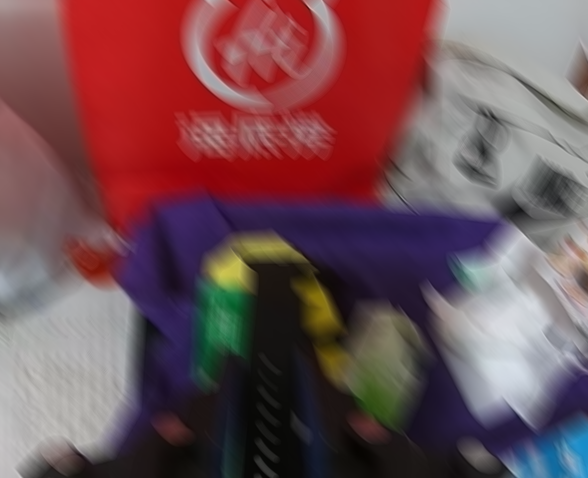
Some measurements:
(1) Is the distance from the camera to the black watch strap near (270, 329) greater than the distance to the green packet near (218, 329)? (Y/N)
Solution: N
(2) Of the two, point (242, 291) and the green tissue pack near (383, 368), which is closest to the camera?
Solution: the green tissue pack near (383, 368)
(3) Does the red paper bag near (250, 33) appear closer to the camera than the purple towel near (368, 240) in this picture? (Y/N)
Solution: Y
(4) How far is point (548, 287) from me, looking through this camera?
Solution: 246 mm
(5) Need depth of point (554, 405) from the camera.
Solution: 219 mm
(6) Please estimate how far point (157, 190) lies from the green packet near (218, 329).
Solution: 114 mm
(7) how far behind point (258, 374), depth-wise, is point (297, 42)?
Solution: 70 mm
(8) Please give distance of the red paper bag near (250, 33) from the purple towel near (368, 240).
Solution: 190 mm
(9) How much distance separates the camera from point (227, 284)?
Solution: 225 mm
